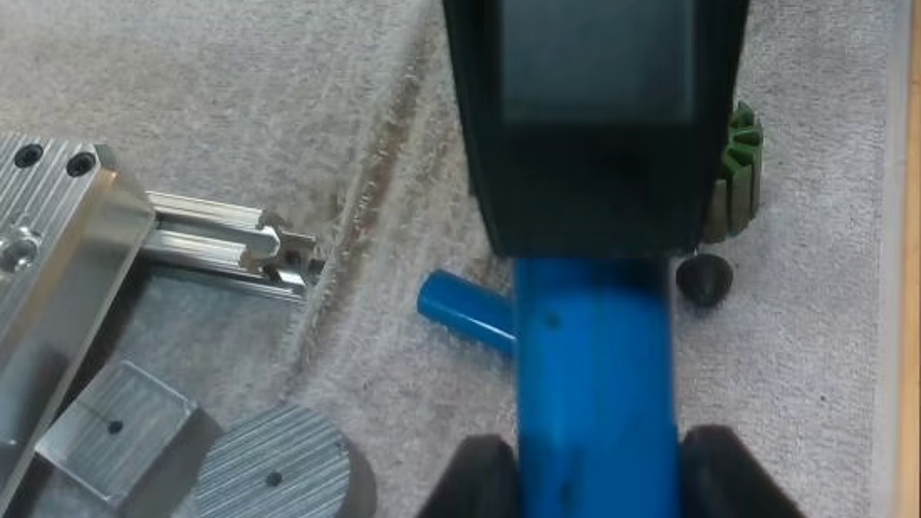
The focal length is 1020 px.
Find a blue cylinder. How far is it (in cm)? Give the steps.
Location: (596, 429)
Opposite edges: (518, 422), (673, 417)
Apparent size = √((673 - 518)² + (422 - 417)²) = 155 px
Actual size ≈ 1.4 cm
Depth = focal length × actual size / apparent size = 1020 × 1.4 / 155 = 9.2 cm
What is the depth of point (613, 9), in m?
0.085
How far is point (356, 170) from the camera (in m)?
0.413
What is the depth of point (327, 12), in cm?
46.3
